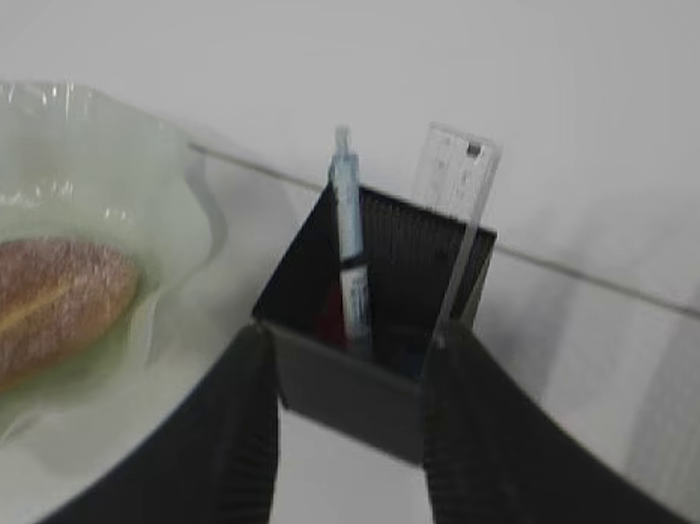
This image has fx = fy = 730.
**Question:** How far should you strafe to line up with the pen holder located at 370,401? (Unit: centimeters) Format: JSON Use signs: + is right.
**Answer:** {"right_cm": 1}

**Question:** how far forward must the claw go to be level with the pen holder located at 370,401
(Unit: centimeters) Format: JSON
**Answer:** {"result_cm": 13}

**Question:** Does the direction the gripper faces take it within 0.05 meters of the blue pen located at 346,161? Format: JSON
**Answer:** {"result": true}

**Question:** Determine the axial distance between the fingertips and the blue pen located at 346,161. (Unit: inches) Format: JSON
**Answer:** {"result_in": 7}

